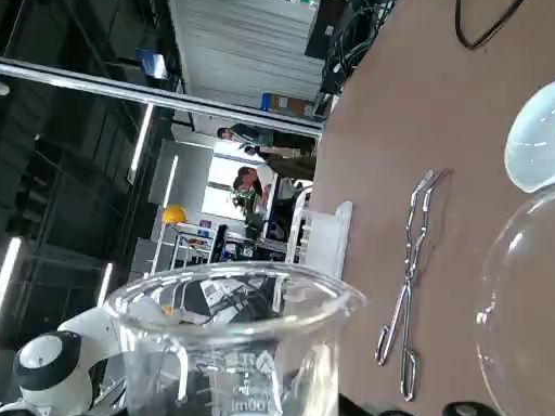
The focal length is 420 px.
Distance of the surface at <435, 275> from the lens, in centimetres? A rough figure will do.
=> 41
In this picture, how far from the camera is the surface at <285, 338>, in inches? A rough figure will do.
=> 4
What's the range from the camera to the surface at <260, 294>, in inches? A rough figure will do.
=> 6
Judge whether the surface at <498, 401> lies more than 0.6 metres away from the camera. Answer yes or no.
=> No
